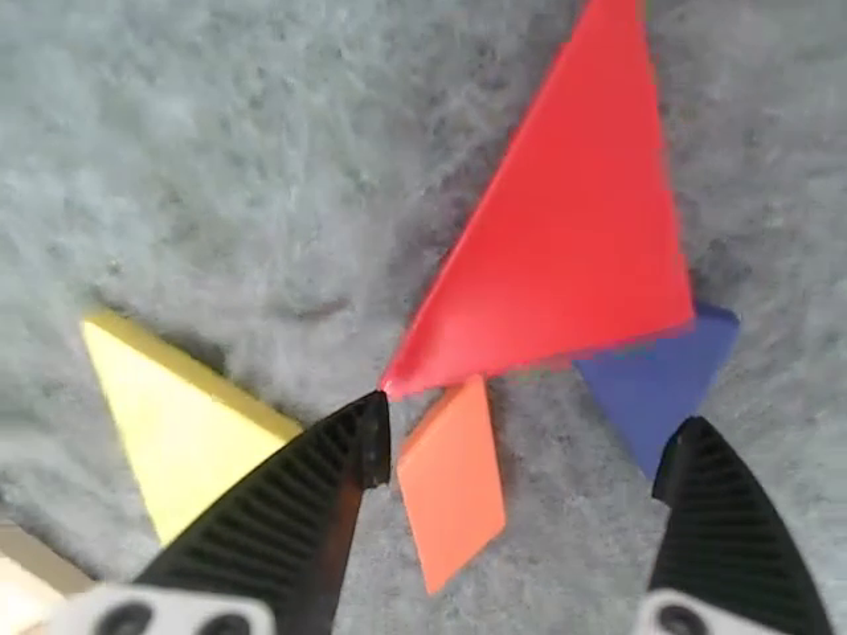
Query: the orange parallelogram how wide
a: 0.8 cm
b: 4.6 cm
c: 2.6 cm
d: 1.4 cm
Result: c
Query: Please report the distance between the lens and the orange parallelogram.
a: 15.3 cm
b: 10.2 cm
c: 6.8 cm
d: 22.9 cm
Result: a
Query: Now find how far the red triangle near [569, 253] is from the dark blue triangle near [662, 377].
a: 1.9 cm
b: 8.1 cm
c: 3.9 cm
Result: c
